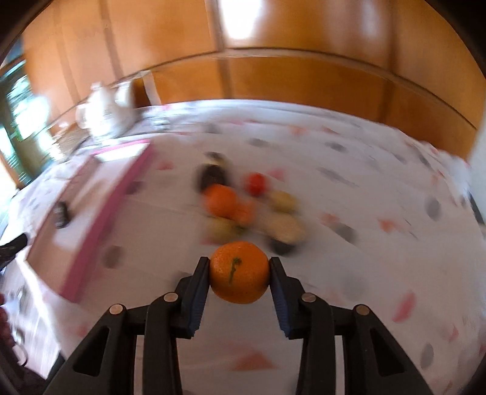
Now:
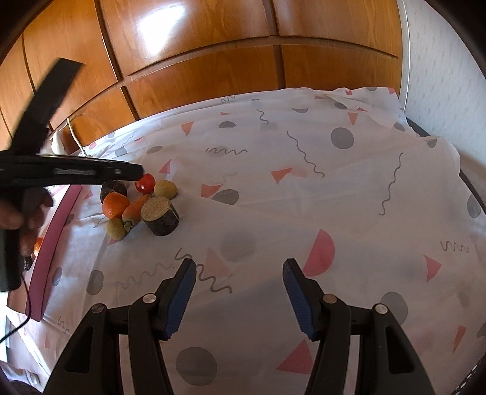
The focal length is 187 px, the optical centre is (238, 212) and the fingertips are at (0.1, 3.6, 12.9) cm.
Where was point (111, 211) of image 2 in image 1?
[221, 209]
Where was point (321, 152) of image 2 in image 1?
[416, 214]
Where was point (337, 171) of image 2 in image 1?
[425, 238]
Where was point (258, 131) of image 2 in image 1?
[365, 168]
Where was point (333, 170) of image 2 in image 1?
[423, 236]
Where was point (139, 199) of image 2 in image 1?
[250, 202]
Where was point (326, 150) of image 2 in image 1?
[419, 214]
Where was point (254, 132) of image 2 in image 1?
[362, 167]
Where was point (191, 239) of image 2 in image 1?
[315, 271]
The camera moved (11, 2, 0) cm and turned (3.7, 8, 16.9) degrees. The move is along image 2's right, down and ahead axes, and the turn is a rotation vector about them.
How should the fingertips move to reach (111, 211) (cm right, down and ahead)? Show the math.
In image 1: (221, 209)
Lens distortion: too large to triangulate
Depth by eye ≈ 18.8 cm
Right of the camera ≈ -15.4 cm
Down from the camera ≈ -0.1 cm
From the fingertips = (right, down, depth) - fingertips = (-15.4, -0.1, 18.8) - (0.1, 3.6, 12.9) = (-15.5, -3.7, 5.9) cm
Between the fingers? no
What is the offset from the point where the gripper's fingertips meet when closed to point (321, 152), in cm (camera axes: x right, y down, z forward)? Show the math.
In image 1: (416, 214)
Lens distortion: too large to triangulate
Depth by eye ≈ 20.4 cm
Right of the camera ≈ 10.1 cm
Down from the camera ≈ -7.3 cm
From the fingertips = (right, down, depth) - fingertips = (10.1, -7.3, 20.4) - (0.1, 3.6, 12.9) = (10.0, -10.9, 7.5) cm
Between the fingers? no
